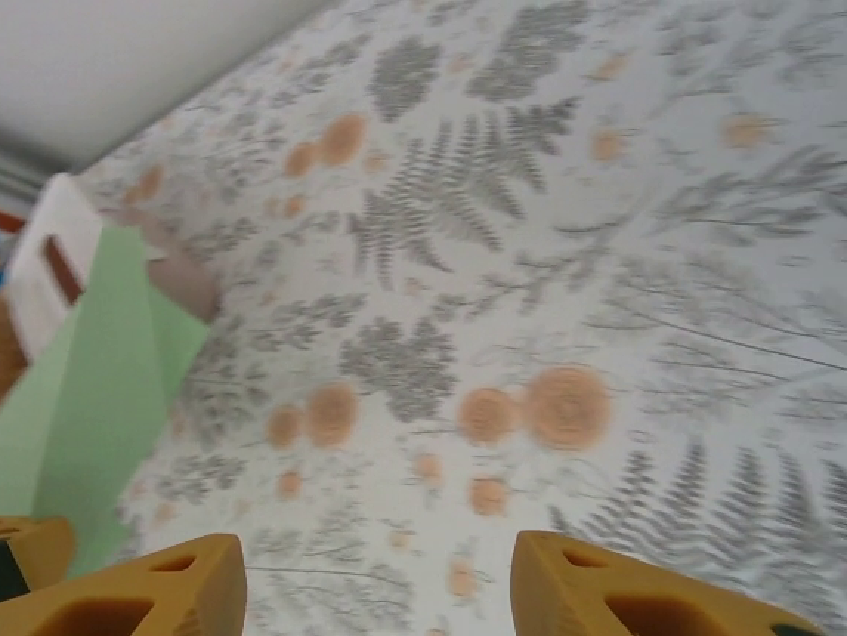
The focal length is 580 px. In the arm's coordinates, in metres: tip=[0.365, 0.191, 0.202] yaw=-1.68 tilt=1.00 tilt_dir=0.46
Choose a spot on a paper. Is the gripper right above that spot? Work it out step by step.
Paper: at (93, 374)
Going straight down, the gripper lands at: (678, 551)
Offset right in the picture ≈ -0.206 m
Offset up in the picture ≈ 0.080 m
Picture right, in the arm's axes = (cos(yaw), sin(yaw)) = (cos(-1.68), sin(-1.68)) = (-0.109, -0.994)
Picture up, in the arm's axes = (-sin(yaw), cos(yaw)) = (0.994, -0.109)
Move = offset right · picture right + offset up · picture up = -0.206 · (-0.109, -0.994) + 0.080 · (0.994, -0.109) = (0.102, 0.196) m
Goal = tip + move = (0.365, 0.191) + (0.102, 0.196) = (0.467, 0.387) m
Length of the move = √(0.102² + 0.196²) = 0.221 m
Lined up (within 0.02 m)? 0.221 ≥ 0.02, so no
